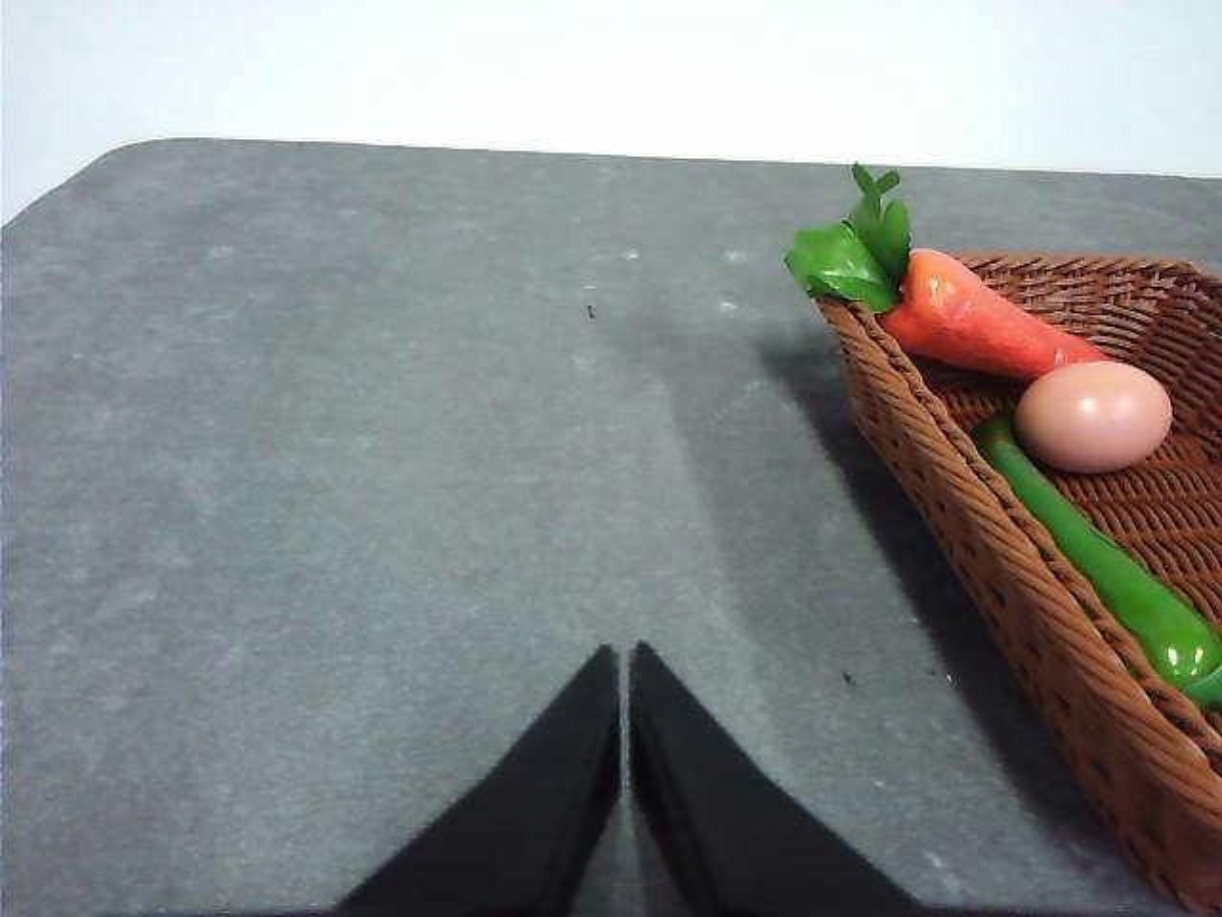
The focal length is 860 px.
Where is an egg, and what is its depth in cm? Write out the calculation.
Location: (1089, 419)
Endpoints: (1093, 362), (1093, 472)
Size in the image = 472 - 362 = 110 px
True size ≈ 4.4 cm
Distance = focal length * true size / size in the image = 860 * 4.4 / 110 = 34.4 cm
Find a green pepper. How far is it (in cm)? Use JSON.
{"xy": [1180, 644], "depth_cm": 23.1}
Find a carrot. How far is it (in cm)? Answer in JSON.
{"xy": [940, 310], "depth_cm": 36.4}
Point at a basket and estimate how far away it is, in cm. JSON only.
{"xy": [1142, 753], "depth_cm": 18.0}
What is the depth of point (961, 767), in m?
0.253
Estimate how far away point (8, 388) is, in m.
0.385
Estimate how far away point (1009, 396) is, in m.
0.406
